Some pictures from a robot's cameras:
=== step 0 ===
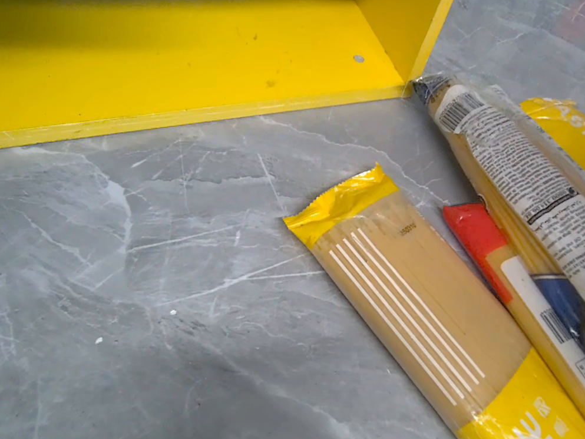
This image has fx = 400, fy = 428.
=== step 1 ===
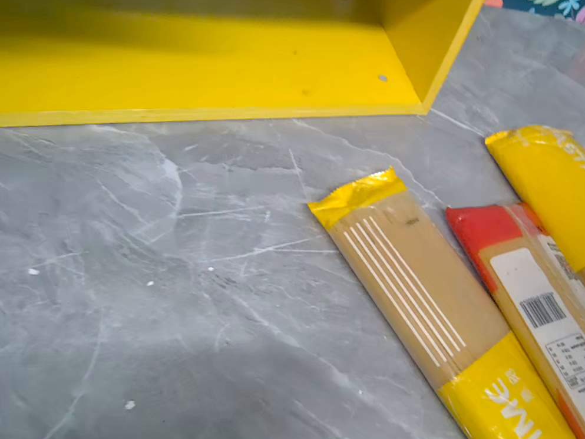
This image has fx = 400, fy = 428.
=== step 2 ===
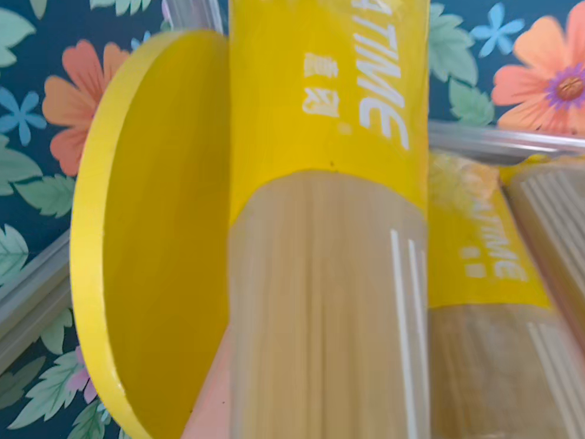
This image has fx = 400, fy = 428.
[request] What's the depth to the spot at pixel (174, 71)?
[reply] 167 mm.
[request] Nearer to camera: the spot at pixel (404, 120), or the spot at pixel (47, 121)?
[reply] The spot at pixel (404, 120).
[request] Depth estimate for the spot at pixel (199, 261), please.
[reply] 190 mm.
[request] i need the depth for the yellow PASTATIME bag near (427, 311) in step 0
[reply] 219 mm.
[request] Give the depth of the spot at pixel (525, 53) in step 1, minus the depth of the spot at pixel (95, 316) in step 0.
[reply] 294 mm.
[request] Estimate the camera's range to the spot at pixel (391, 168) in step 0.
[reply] 316 mm.
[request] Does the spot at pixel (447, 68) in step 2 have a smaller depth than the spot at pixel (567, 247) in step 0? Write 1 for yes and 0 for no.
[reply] 0
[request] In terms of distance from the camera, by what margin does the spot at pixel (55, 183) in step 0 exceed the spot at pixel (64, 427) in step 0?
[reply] 78 mm.
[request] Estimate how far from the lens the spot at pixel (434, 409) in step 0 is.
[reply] 214 mm.
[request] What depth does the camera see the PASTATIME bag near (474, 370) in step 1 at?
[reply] 234 mm.
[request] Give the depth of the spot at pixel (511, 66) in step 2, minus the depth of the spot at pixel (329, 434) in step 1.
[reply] 111 mm.
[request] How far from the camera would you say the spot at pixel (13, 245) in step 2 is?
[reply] 319 mm.
